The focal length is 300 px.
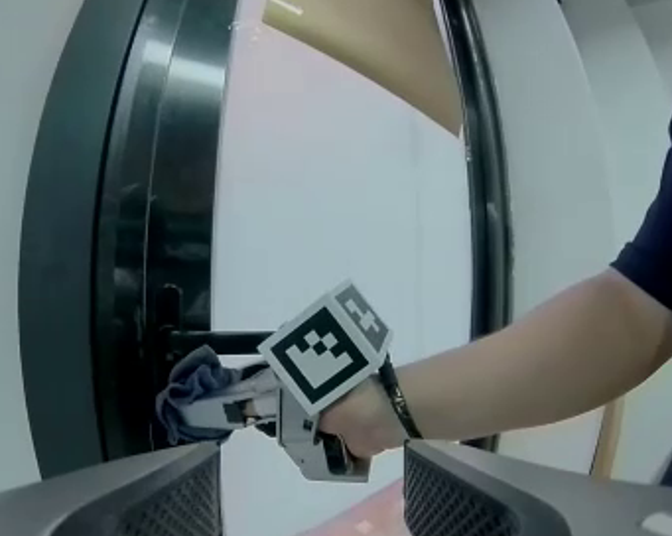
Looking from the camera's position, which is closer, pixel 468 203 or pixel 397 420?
pixel 397 420

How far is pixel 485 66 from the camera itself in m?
0.869

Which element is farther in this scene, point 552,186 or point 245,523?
point 552,186

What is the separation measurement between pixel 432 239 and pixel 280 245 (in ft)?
1.257

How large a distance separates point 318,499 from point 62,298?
0.484 metres

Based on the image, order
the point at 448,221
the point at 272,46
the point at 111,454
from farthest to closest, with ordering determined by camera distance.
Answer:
the point at 448,221
the point at 272,46
the point at 111,454

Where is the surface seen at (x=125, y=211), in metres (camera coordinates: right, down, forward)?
(-0.198, -0.059, 0.244)

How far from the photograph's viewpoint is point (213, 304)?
337mm

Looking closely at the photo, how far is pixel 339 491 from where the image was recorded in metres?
0.448

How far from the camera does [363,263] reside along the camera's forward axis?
1.697 feet

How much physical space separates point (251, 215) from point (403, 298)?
0.339 meters

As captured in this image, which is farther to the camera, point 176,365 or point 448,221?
point 448,221

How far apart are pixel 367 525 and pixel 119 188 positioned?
728mm

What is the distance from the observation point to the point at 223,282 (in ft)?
1.152

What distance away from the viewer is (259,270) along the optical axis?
1.270 feet

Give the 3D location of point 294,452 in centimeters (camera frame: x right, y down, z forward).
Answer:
(-3.3, 15.5, 22.0)

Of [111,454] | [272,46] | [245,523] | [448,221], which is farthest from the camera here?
[448,221]

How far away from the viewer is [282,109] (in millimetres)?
430

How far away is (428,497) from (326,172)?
46.5cm

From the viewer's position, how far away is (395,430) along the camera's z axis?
0.213 meters

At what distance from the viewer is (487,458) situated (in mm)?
64

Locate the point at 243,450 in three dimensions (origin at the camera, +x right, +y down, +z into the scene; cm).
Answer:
(-12.3, 24.6, 34.3)

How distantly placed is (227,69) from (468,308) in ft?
2.432
